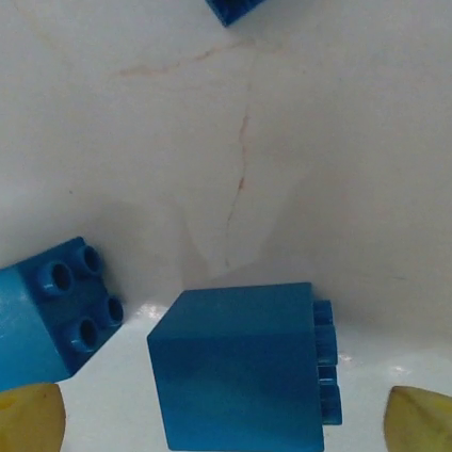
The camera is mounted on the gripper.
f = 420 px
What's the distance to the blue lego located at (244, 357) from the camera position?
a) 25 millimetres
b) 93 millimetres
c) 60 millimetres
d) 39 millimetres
b
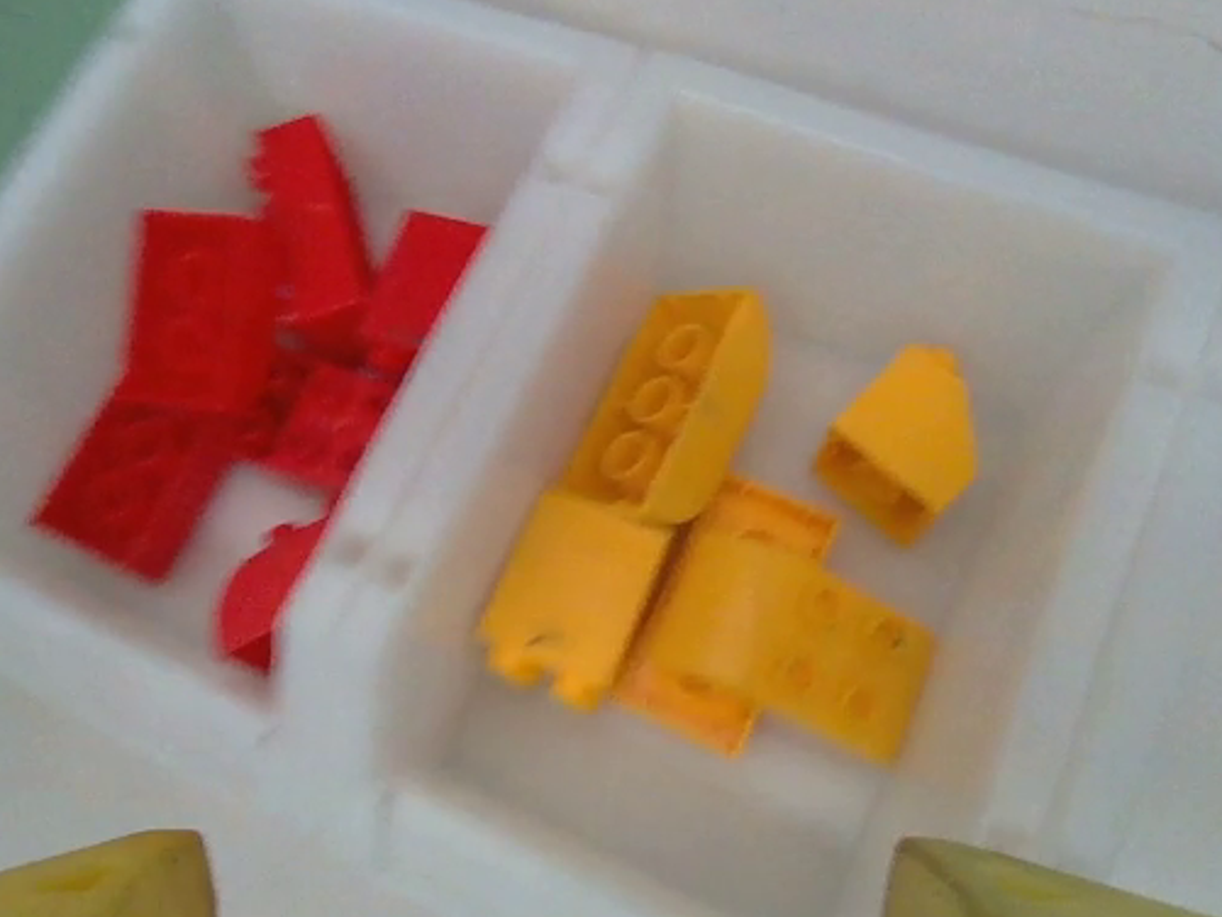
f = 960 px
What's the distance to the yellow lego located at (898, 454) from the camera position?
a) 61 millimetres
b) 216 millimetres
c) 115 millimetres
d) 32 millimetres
b
